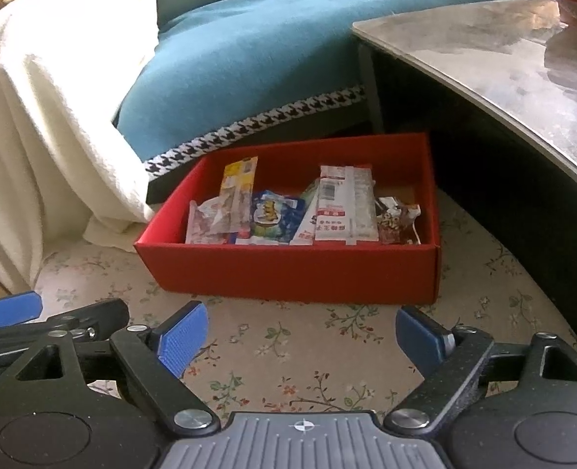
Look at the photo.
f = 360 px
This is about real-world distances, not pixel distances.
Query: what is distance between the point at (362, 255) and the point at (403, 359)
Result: I get 8.8cm.
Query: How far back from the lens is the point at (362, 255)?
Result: Roughly 27.5cm.
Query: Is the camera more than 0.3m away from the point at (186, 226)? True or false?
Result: True.
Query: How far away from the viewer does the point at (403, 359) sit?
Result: About 26.5cm from the camera.
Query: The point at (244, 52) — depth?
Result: Depth: 43.0cm.
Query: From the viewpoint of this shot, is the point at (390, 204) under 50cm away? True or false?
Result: True.
